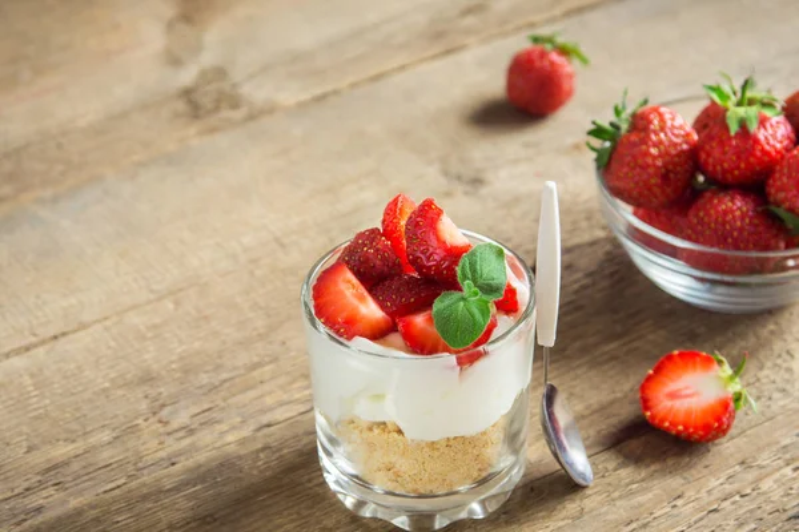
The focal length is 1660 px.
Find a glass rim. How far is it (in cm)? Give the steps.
Position in the image: (410, 357)
Opposite edges: (304, 311), (533, 301)
Apparent span = sqrt((533 - 304)**2 + (311 - 301)**2) = 229 px
Physical span ~ 7.4 cm
Distance from the camera = focal length * physical span / apparent span = 1660 * 7.4 / 229 = 53.6 cm
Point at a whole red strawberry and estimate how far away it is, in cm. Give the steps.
Position in the image: (646, 154)
Opposite edges: (614, 107), (678, 200)
Apparent span = sqrt((678 - 614)**2 + (200 - 107)**2) = 113 px
Physical span ~ 4.4 cm
Distance from the camera = focal length * physical span / apparent span = 1660 * 4.4 / 113 = 64.6 cm
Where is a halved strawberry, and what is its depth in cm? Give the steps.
Position in the image: (693, 395)
Opposite edges: (639, 395), (750, 398)
Apparent span = sqrt((750 - 639)**2 + (398 - 395)**2) = 111 px
Physical span ~ 4.0 cm
Distance from the camera = focal length * physical span / apparent span = 1660 * 4.0 / 111 = 59.8 cm
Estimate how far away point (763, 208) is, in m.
0.64
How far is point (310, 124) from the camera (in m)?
0.81
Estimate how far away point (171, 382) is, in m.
0.63
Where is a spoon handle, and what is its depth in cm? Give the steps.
Position in the image: (547, 267)
Opposite edges: (545, 361), (550, 181)
Apparent span = sqrt((550 - 545)**2 + (361 - 181)**2) = 180 px
Physical span ~ 6.0 cm
Distance from the camera = focal length * physical span / apparent span = 1660 * 6.0 / 180 = 55.3 cm
